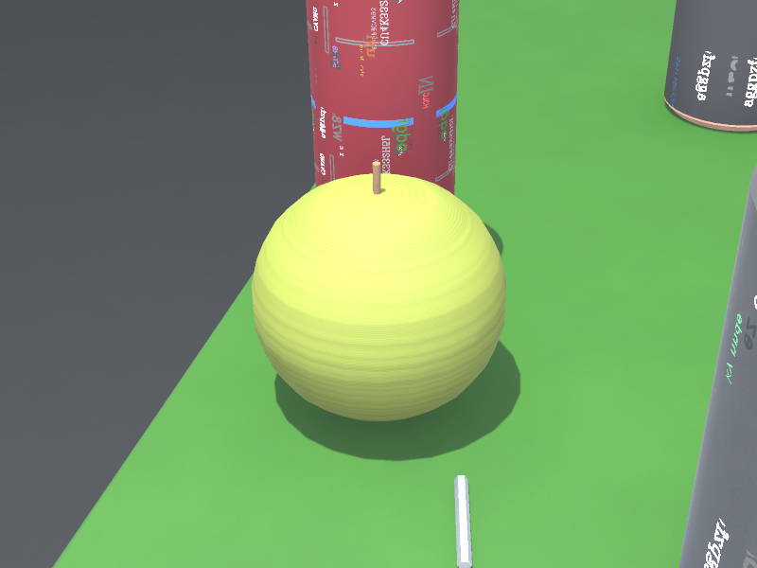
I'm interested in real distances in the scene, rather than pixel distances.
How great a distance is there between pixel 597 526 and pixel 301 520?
0.089 metres

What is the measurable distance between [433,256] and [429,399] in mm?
47

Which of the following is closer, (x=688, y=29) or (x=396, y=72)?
(x=396, y=72)

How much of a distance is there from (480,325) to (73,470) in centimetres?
100.2

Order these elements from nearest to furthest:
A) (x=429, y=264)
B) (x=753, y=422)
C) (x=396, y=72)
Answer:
1. (x=753, y=422)
2. (x=429, y=264)
3. (x=396, y=72)

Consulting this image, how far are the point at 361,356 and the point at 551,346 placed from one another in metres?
0.104

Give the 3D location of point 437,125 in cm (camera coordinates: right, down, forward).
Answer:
(2.1, -5.6, 39.4)

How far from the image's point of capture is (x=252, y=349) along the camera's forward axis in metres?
0.412

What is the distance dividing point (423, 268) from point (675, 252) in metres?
0.172

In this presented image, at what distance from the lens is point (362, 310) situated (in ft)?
1.081

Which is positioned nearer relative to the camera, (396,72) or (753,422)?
(753,422)

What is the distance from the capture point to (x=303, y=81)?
7.119 feet

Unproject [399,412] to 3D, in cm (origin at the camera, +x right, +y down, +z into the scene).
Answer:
(0.7, 4.0, 35.2)

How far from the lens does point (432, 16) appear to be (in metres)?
0.370

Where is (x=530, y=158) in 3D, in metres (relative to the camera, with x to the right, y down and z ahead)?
(0.073, -0.060, 0.538)

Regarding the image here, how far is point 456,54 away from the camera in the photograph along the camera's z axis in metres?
0.393

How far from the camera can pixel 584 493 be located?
13.63 inches

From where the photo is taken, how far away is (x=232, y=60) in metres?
2.270

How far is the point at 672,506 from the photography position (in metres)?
0.341

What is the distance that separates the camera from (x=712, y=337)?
16.28 inches

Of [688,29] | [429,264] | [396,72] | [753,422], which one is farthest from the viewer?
[688,29]

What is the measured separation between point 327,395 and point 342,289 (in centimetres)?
3.7
